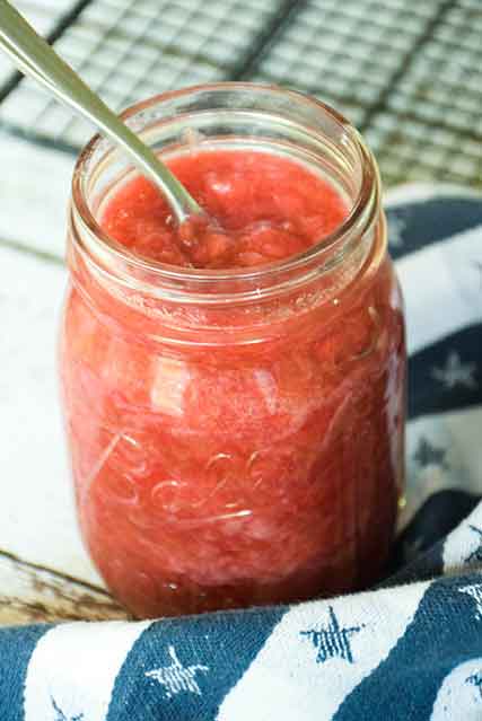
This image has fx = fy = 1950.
grip width for the glass mason jar at (x=233, y=381): 82 mm
bigger (the jar rim at (x=233, y=273) or the glass mason jar at (x=233, y=381)): the glass mason jar
the jar rim at (x=233, y=273) distance from lens: 434 mm
the glass mason jar at (x=233, y=381) z distance from camera: 452 mm
